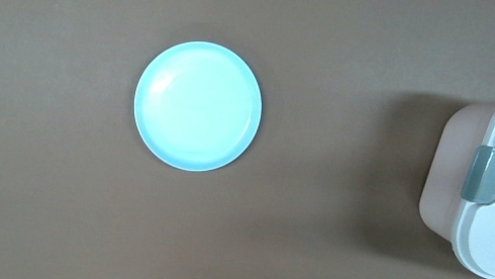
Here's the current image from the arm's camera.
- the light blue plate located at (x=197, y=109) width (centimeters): 18.4
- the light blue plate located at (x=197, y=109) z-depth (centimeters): 57.9
